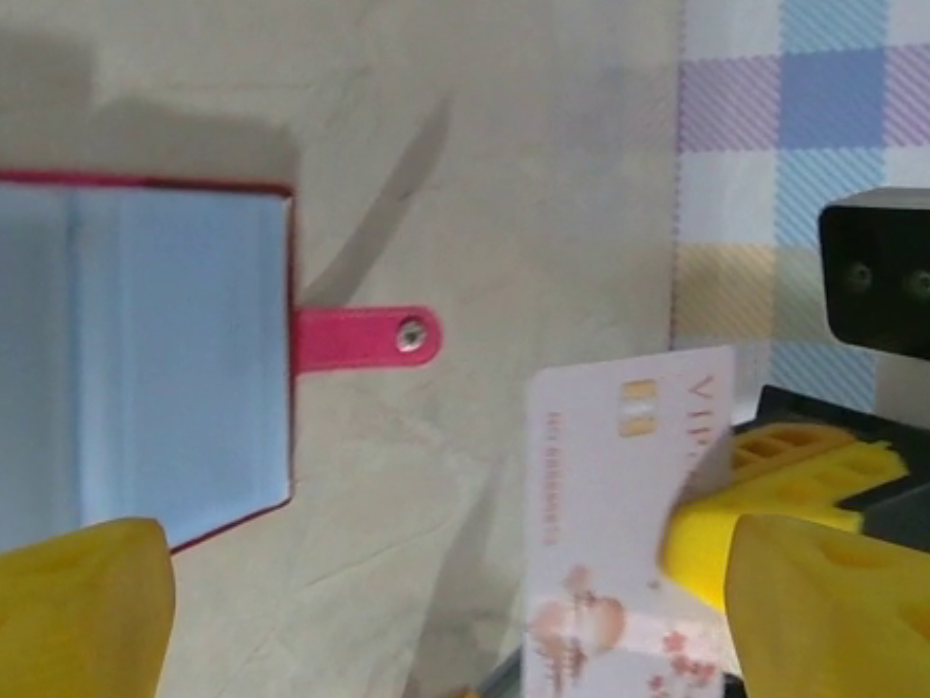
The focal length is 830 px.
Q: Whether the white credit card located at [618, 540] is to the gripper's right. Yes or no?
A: Yes
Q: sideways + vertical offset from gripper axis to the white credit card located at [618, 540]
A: Right: 4 cm / down: 6 cm
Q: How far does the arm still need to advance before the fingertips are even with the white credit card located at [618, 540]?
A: 6 cm
